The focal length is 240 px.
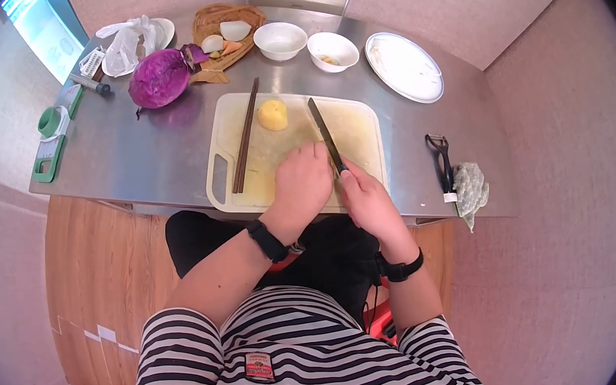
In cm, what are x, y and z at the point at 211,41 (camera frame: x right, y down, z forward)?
(-21.0, -33.6, 40.8)

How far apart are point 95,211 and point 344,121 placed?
1435 millimetres

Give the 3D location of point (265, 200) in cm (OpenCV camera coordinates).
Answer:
(-7.2, 1.3, 39.1)

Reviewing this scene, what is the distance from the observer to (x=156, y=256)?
39.05 inches

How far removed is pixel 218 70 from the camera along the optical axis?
17.21 inches

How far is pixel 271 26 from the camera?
448 mm

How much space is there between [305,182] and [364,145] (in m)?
0.174

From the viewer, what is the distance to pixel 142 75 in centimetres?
30.6

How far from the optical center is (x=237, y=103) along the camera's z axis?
0.424 m

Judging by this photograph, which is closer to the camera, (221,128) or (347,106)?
(221,128)

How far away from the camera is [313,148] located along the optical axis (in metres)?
0.385

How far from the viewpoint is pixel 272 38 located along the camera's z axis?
1.535ft

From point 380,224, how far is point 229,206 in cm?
24.3

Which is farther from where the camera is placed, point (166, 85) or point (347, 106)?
point (347, 106)

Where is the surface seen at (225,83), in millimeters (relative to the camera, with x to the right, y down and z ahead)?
(-172, -231, 436)

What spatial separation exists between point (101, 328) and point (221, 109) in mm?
1444

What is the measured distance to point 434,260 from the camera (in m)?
1.228

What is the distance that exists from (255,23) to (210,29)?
12.0 cm

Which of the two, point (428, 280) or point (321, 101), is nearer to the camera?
point (428, 280)

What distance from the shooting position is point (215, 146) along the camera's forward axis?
40.0cm

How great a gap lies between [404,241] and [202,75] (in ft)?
1.667
